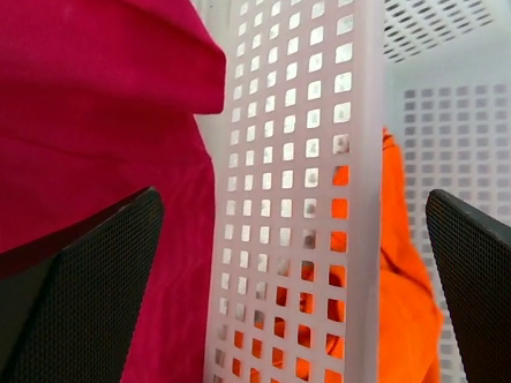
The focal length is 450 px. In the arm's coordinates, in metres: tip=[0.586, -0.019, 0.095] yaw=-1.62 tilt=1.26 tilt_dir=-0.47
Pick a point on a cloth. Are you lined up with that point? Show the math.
Cloth: at (75, 62)
Where the gripper would land if it went straight down: (290, 200)
Gap right in the picture ≈ -0.047 m
Gap up in the picture ≈ 0.048 m
Picture right, in the arm's axes = (cos(yaw), sin(yaw)) = (cos(-1.62), sin(-1.62)) = (-0.049, -0.999)
Picture up, in the arm's axes = (-sin(yaw), cos(yaw)) = (0.999, -0.049)
Move = gap right × picture right + gap up × picture up = -0.047 × (-0.049, -0.999) + 0.048 × (0.999, -0.049) = (0.050, 0.045) m
New position = tip + move = (0.586, -0.019) + (0.050, 0.045) = (0.636, 0.026) m
Length of the move = √(0.050² + 0.045²) = 0.067 m
Lined up (within 0.02 m)? 0.067 ≥ 0.02, so no
